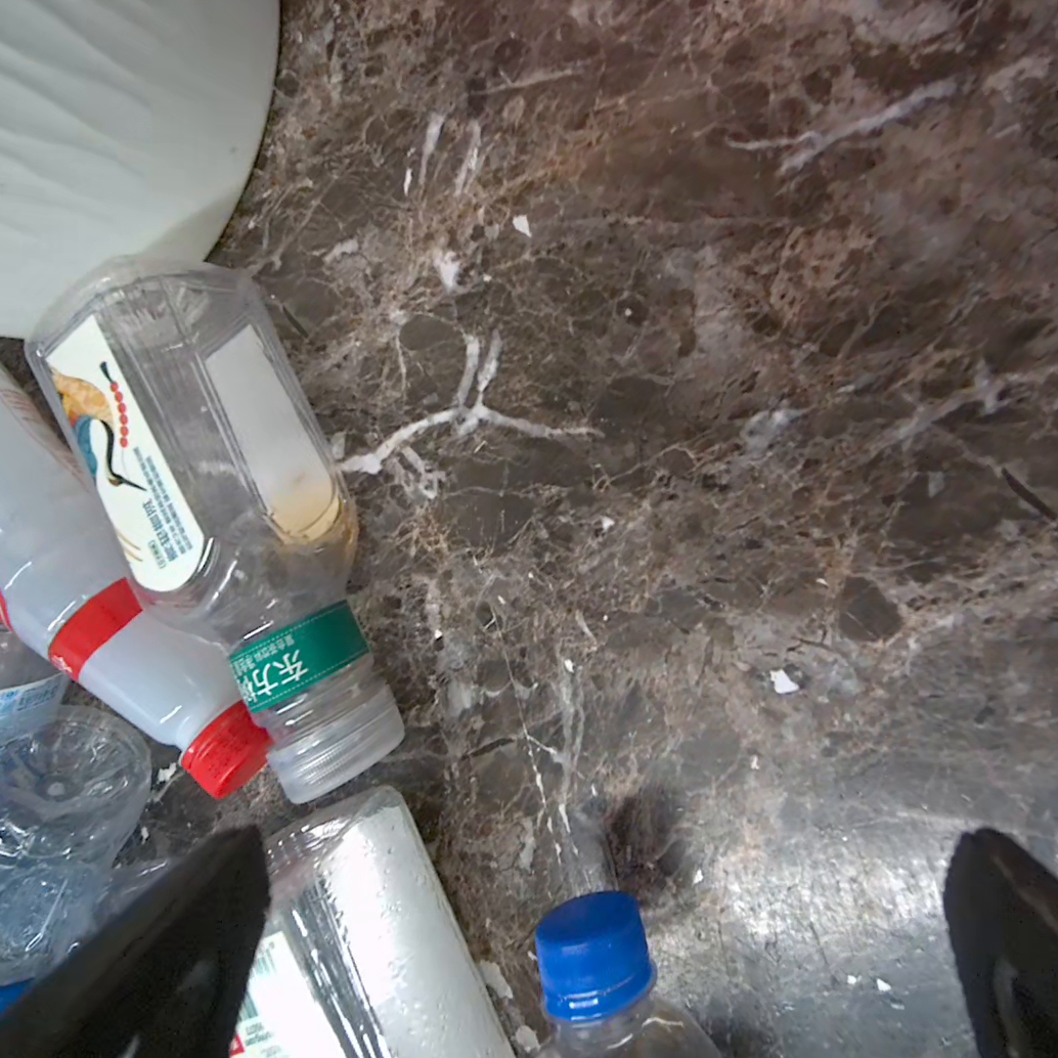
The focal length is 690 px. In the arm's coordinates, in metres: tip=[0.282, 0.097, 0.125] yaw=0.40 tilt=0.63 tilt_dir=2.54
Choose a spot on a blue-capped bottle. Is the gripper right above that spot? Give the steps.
Blue-capped bottle: pixel (620, 1026)
Spot straight below the gripper: (748, 679)
Gap right in the image ≈ -0.028 m
Gap up in the image ≈ -0.078 m
Image right, in the arm's axes = (cos(yaw), sin(yaw)) = (cos(0.40), sin(0.40)) = (0.921, 0.389)
Image up, in the arm's axes = (-sin(yaw), cos(yaw)) = (-0.389, 0.921)
Move = gap right × image right + gap up × image up = -0.028 × (0.921, 0.389) + (-0.078) × (-0.389, 0.921) = (0.005, -0.083) m
Goal = tip + move = (0.282, 0.097) + (0.005, -0.083) = (0.287, 0.014) m
Length of the move = √(0.005² + (-0.083)²) = 0.083 m
Lined up (within 0.02 m)? 0.083 ≥ 0.02, so no
